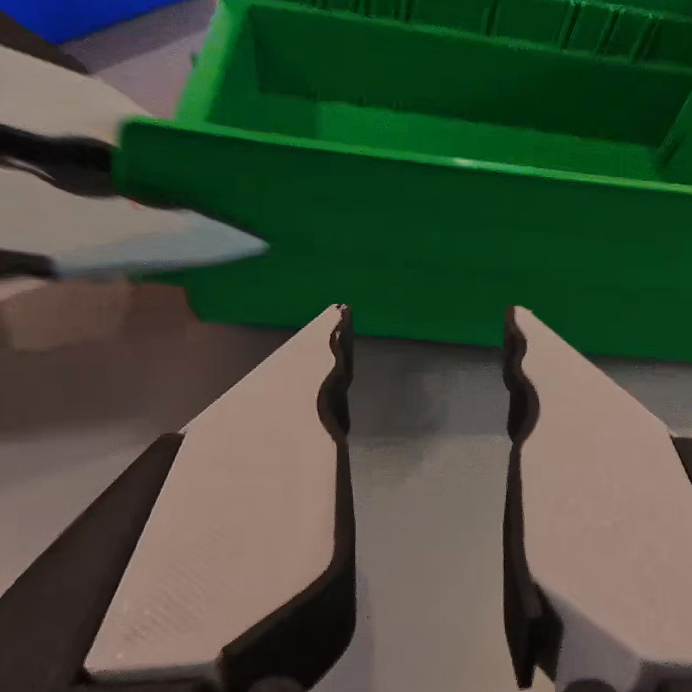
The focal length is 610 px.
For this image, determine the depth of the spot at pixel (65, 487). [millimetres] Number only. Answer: 254
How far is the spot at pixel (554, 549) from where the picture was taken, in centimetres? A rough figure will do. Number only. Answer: 7
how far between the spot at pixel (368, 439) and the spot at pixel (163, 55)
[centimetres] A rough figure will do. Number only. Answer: 36
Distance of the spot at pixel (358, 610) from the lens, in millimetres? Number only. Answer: 214
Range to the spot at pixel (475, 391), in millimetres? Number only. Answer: 271
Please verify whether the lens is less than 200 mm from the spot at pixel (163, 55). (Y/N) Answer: N
